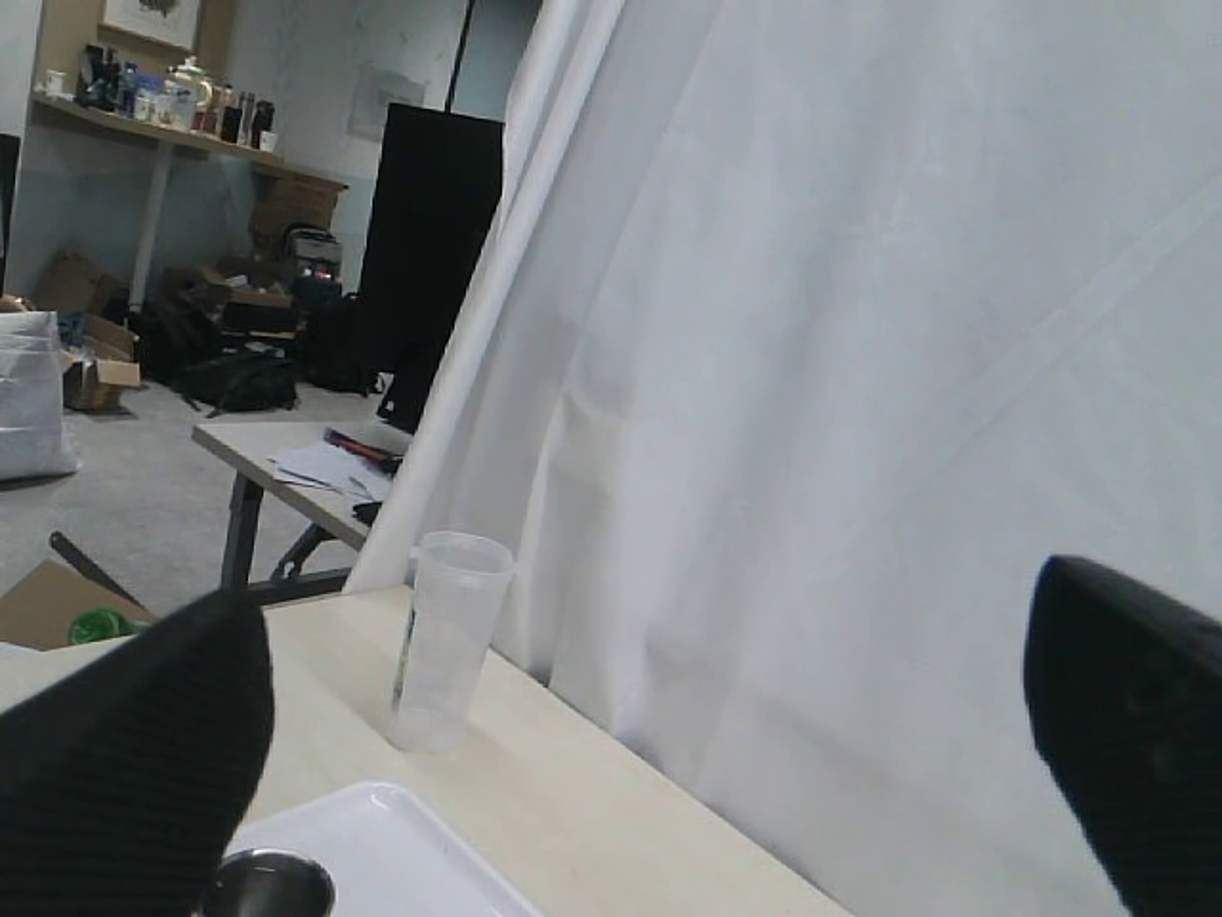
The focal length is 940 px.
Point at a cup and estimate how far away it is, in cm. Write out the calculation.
Location: (464, 572)
Edges: (434, 750), (469, 535)
Size in pixels = sqrt((469 - 434)^2 + (750 - 535)^2) = 218 px
Physical size: about 18.6 cm
Distance = focal length * physical size / size in pixels = 940 * 18.6 / 218 = 80.2 cm
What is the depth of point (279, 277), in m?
5.161
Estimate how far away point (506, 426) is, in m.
1.029
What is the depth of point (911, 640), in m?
0.775
